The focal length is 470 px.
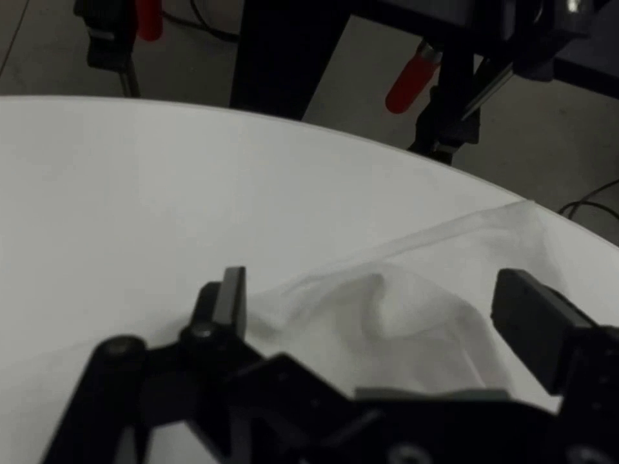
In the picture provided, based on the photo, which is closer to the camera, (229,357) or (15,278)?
(229,357)

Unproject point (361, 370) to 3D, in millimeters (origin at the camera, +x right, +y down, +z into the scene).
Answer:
(20, 55, 189)

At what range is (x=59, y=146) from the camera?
0.189 meters

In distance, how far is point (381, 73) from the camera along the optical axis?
1047 mm

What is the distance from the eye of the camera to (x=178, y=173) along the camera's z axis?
0.646 ft

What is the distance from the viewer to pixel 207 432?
0.111 m

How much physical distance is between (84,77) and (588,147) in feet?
3.679

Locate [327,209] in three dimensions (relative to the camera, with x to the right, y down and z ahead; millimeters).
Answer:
(7, -10, 207)

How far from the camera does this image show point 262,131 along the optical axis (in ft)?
0.688

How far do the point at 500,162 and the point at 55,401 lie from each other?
108.6 centimetres

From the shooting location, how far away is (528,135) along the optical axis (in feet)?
3.702

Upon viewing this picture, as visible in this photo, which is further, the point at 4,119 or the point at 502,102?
the point at 502,102

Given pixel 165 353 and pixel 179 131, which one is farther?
pixel 179 131

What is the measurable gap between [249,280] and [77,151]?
0.291 ft

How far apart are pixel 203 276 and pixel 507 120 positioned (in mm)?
1095

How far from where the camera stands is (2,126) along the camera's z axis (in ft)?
0.609

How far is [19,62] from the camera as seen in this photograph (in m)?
0.847
